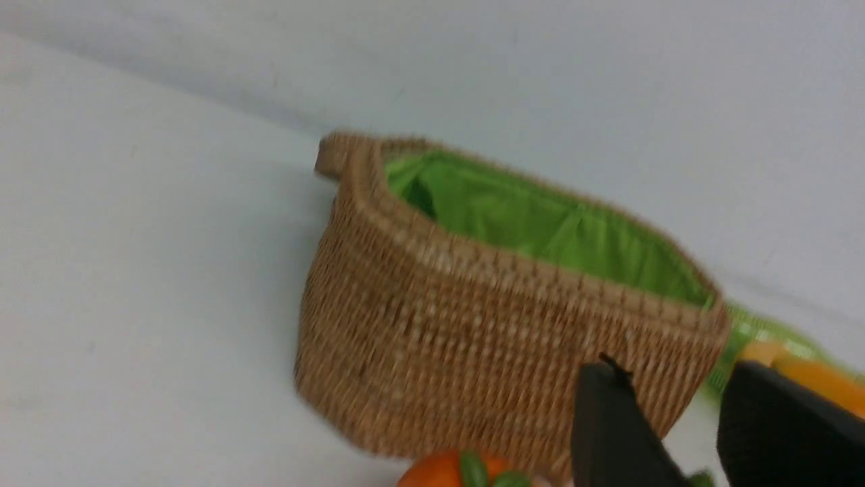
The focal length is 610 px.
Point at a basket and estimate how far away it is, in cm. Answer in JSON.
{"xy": [455, 325], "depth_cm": 31.9}
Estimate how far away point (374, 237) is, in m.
0.314
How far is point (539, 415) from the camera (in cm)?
36.0
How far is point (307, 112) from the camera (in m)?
0.738
